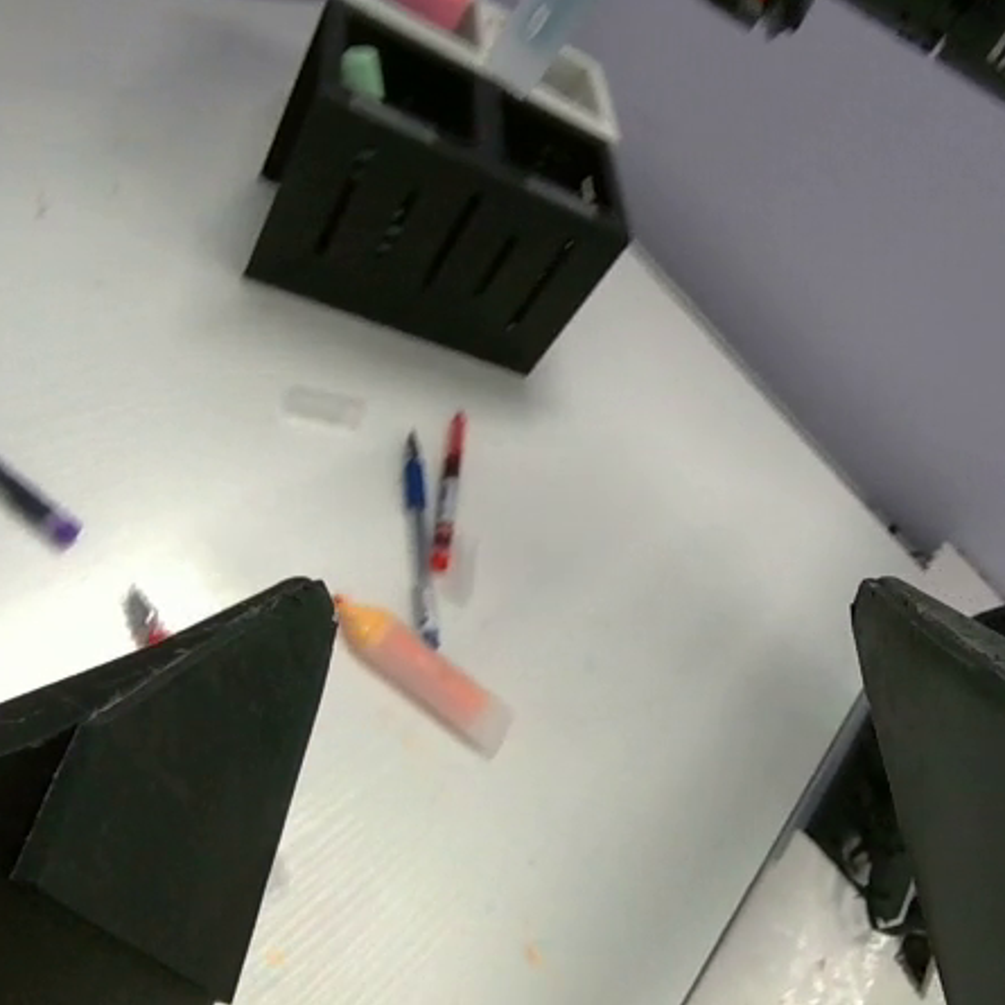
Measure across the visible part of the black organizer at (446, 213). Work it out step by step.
Actual size ~ 22.7 cm
Edges: (278, 131), (613, 261)
Size in the image = sqrt((613 - 278)**2 + (261 - 131)**2) = 359 px
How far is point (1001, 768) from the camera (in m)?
0.095
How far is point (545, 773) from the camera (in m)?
0.428
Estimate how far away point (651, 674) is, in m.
0.506
